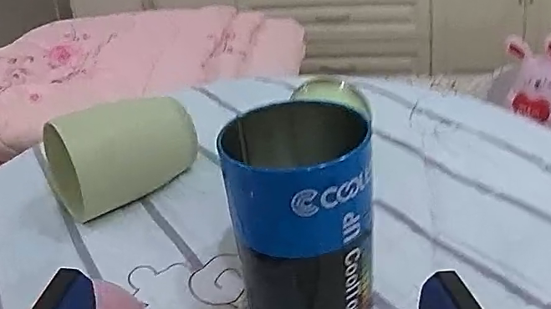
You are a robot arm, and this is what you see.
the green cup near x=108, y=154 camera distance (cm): 35.0
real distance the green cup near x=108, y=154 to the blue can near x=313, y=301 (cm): 19.1
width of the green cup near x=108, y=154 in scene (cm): 7.5
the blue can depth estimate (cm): 22.3
